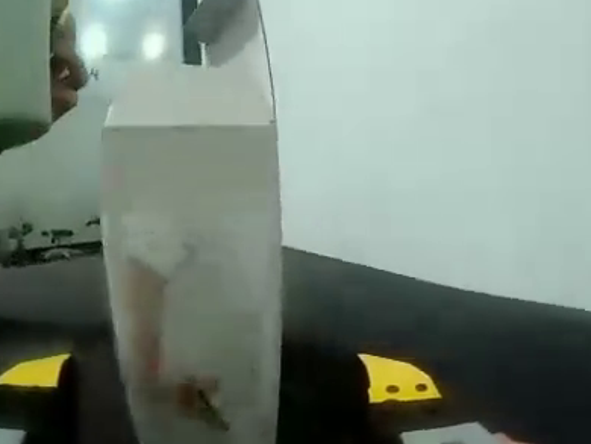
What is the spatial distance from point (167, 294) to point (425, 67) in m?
0.489

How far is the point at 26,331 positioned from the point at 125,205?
0.323 m

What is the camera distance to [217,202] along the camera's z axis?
10.8 cm

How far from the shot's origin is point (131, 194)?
9.2cm

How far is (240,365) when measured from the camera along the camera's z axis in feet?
0.397

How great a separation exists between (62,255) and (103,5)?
2.804 feet

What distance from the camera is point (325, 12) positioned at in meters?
0.540

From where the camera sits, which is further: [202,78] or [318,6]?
[318,6]

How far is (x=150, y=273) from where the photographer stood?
0.098 metres

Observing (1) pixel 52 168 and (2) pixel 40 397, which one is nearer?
(2) pixel 40 397

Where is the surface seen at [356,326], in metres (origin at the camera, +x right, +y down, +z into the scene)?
(0.072, 0.114, 0.337)

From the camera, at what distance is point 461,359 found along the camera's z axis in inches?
9.74

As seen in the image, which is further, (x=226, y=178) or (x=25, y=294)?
(x=25, y=294)

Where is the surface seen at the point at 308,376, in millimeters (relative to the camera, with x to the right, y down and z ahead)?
(16, 128, 245)

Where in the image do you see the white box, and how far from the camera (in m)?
(191, 282), 0.106 m

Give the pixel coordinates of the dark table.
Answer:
[525, 358]

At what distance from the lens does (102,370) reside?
220 mm

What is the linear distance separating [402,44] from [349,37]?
11.5 cm

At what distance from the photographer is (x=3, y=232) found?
2.123 ft
